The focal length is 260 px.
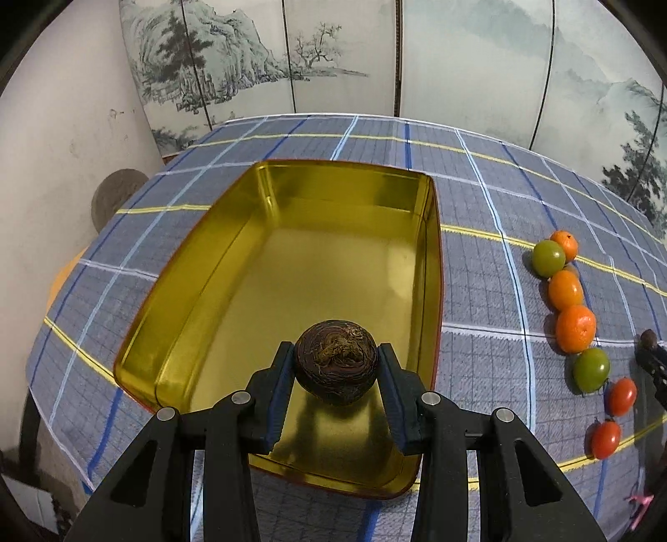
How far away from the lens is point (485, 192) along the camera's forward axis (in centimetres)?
27.1

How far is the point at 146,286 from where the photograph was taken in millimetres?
207

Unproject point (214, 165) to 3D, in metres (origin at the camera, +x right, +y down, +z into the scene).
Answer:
(-0.192, -0.189, 0.351)

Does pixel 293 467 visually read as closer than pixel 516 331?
Yes

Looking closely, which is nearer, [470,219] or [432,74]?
[470,219]

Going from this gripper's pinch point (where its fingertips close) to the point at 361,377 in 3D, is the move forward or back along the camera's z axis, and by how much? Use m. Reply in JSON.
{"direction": "back", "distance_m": 0.029}

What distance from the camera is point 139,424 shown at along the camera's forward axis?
128mm

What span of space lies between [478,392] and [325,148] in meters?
0.363

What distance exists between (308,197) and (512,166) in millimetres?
357

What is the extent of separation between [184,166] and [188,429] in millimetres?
457

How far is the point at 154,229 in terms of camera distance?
10.36 inches

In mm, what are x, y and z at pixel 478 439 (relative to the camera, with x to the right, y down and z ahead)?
(46, 50, 60)

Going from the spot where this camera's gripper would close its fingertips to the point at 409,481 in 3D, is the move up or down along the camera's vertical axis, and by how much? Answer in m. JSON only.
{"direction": "down", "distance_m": 0.048}

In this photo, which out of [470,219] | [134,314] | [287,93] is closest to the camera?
[134,314]

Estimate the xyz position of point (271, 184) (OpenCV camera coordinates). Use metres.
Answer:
(-0.064, -0.099, 0.242)

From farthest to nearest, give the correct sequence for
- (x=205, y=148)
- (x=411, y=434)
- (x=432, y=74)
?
1. (x=432, y=74)
2. (x=205, y=148)
3. (x=411, y=434)

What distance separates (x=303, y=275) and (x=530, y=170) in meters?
0.442

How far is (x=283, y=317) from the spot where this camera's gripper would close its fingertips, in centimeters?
6.3

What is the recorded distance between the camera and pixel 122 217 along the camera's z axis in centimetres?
29.5

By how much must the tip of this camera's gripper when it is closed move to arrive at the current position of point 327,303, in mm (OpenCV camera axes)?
(-4, -19, 56)

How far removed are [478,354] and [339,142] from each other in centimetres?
35.5

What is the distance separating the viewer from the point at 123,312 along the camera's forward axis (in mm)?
190

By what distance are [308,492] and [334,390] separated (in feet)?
0.253

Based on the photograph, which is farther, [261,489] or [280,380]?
[261,489]

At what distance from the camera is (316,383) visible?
10.3 centimetres

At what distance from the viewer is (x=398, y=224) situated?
235 mm

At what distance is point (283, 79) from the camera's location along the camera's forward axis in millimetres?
822
